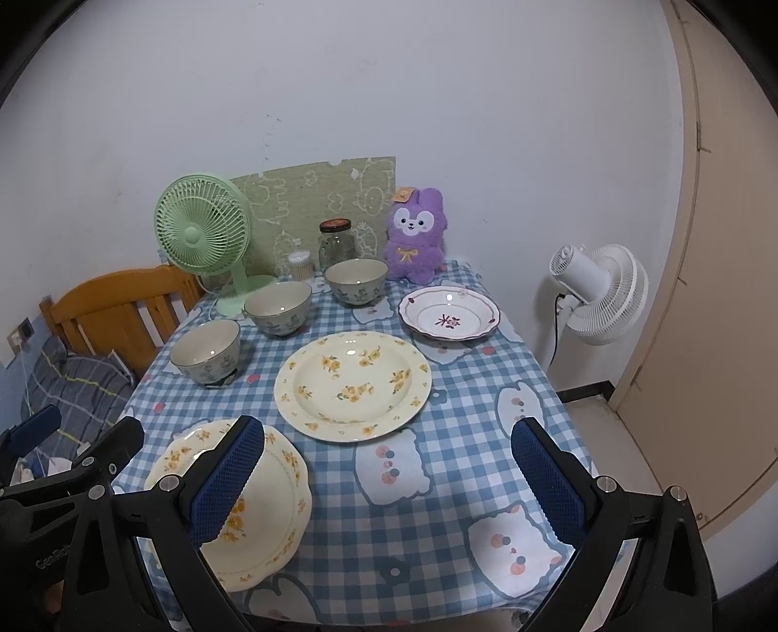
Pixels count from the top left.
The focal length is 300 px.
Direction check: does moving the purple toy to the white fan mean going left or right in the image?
Right.
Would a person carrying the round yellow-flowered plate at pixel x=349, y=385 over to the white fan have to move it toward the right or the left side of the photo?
Right.
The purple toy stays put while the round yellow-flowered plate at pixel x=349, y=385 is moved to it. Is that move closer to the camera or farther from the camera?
Farther.
